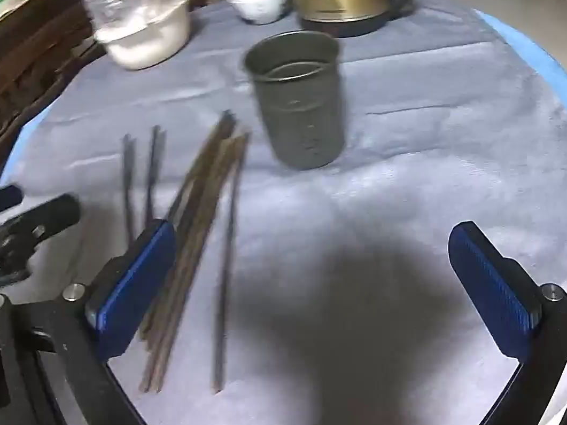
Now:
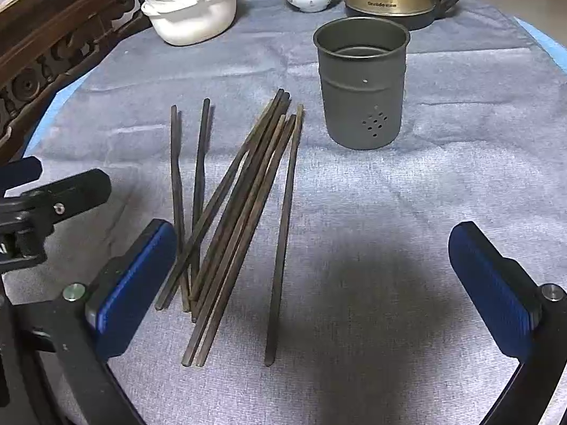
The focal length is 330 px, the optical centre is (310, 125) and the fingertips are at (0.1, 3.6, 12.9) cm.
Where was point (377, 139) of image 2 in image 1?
[319, 157]
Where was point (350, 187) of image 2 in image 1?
[291, 211]
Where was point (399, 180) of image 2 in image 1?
[342, 199]
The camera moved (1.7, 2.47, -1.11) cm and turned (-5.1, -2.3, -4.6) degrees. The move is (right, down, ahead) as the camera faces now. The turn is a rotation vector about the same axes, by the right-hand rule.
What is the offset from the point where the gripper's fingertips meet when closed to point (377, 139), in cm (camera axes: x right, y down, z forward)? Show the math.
In image 1: (319, 157)
Lens distortion: too large to triangulate
Depth by eye ≈ 29.5 cm
Right of the camera = (x - centre x) · depth / focal length = (377 - 310) · 29.5 / 330 = 6.0 cm
Down from the camera = (y - centre y) · depth / focal length = (139 - 125) · 29.5 / 330 = 1.3 cm
From the fingertips = (right, down, depth) - fingertips = (6.0, 1.3, 29.5) - (0.1, 3.6, 12.9) = (5.9, -2.3, 16.6) cm
Would closing now pinch that exact spot? no
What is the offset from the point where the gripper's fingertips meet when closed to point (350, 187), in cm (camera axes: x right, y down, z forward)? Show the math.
In image 1: (291, 211)
Lens distortion: too large to triangulate
Depth by eye ≈ 27.2 cm
Right of the camera = (x - centre x) · depth / focal length = (350 - 310) · 27.2 / 330 = 3.3 cm
Down from the camera = (y - centre y) · depth / focal length = (187 - 125) · 27.2 / 330 = 5.1 cm
From the fingertips = (right, down, depth) - fingertips = (3.3, 5.1, 27.2) - (0.1, 3.6, 12.9) = (3.2, 1.5, 14.3) cm
Would closing now pinch that exact spot? no
